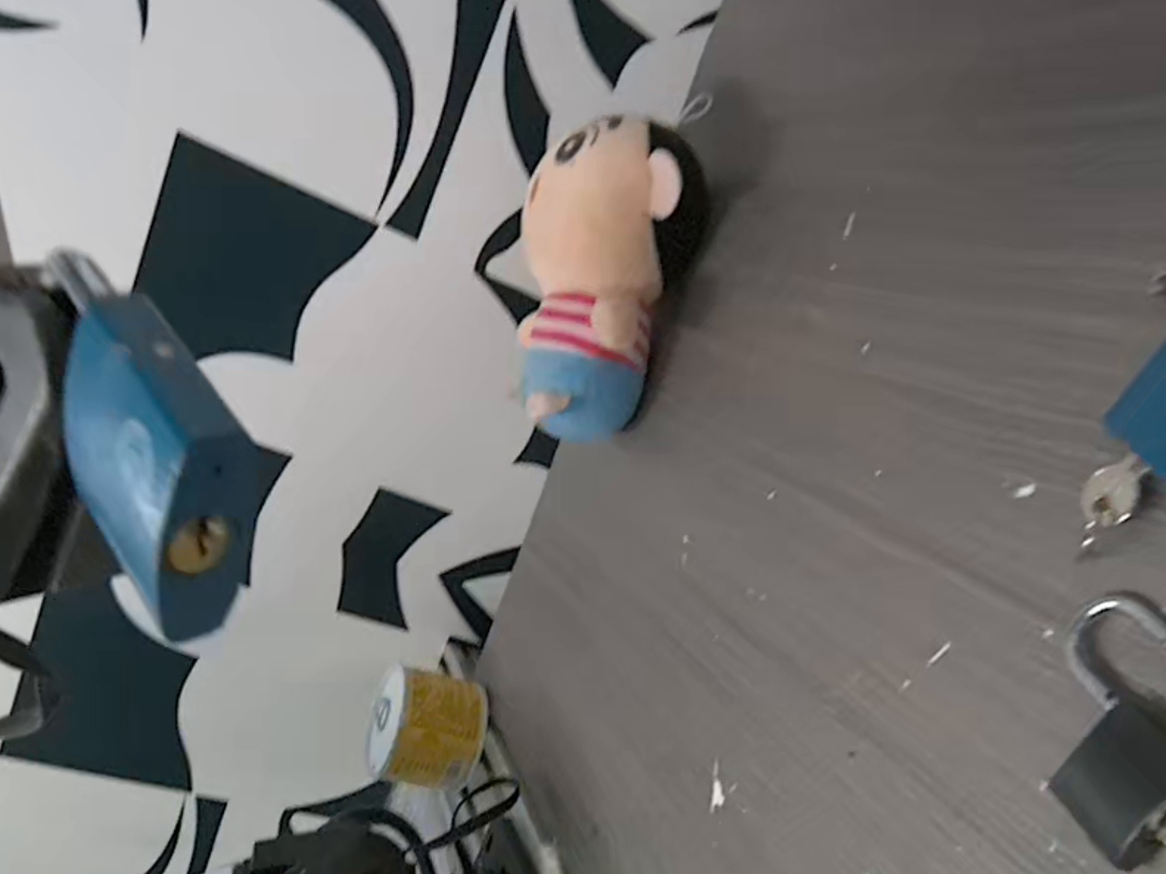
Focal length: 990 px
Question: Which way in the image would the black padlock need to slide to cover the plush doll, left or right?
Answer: left

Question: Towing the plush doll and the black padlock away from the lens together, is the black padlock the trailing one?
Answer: yes

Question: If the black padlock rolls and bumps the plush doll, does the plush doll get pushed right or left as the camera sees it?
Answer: left

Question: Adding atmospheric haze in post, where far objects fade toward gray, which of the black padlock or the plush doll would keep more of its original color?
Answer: the black padlock

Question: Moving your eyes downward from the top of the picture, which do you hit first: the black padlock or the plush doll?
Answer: the plush doll

